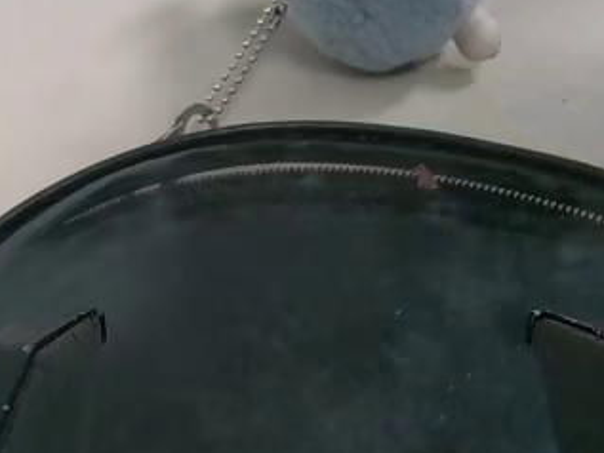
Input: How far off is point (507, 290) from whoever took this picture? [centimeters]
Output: Somewhere near 14.6 cm.
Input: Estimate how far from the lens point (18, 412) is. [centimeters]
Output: 6.7 cm.
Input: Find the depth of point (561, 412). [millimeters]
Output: 99 mm or so.
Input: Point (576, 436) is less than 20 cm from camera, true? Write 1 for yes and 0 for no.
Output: 1
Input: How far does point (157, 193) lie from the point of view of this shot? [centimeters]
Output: I'd say 16.4 cm.
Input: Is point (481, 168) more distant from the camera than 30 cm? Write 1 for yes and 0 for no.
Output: 0
